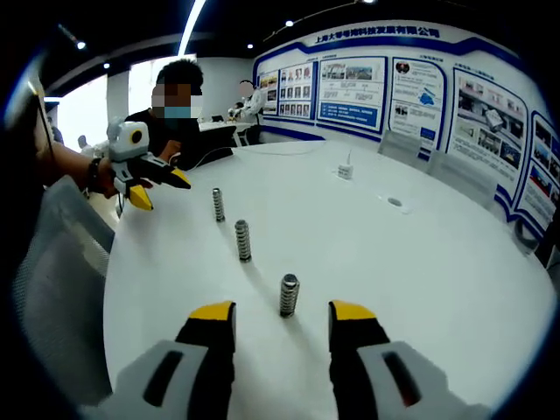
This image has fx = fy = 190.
Question: Which of point (371, 102) and point (272, 225) is at the front, depth-wise? Tell me briefly.
Answer: Should be point (272, 225).

Question: Which of point (413, 137) and point (174, 213) is at the front, depth-wise? Tell me briefly.
Answer: Should be point (174, 213).

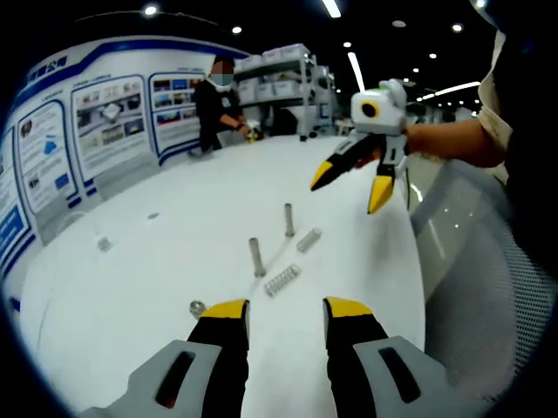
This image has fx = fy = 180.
Question: Which of point (293, 75) and point (392, 89) is at the front, depth-wise? Tell me briefly.
Answer: Should be point (392, 89).

Question: Which of point (251, 229) and point (377, 187) is at the front, depth-wise? Tell me briefly.
Answer: Should be point (377, 187).

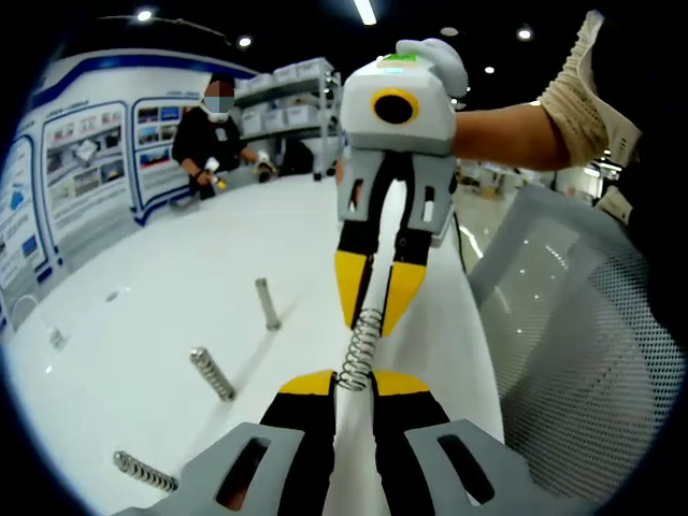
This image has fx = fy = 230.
Question: Which of point (323, 294) and point (159, 204) is at the front, depth-wise? Tell me briefly.
Answer: Should be point (323, 294).

Question: Which of point (296, 185) and point (507, 360) is at the front, depth-wise? Tell me briefly.
Answer: Should be point (507, 360).

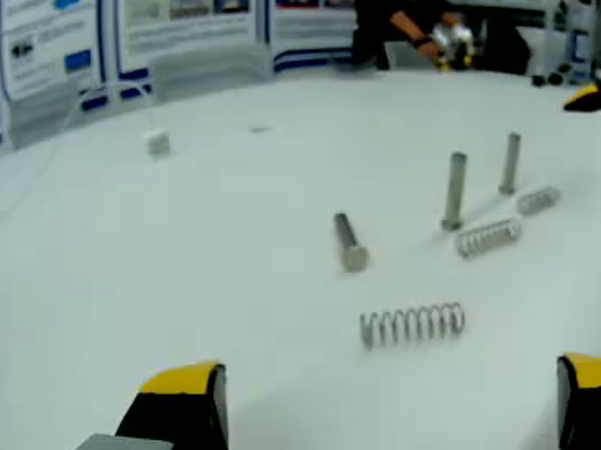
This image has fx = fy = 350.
Question: Which of point (247, 381) and point (133, 69) is at the front, depth-wise? Tell me briefly.
Answer: Should be point (247, 381).

Question: Which of point (191, 97) and point (524, 151) is at the front, depth-wise? Tell me briefly.
Answer: Should be point (524, 151).

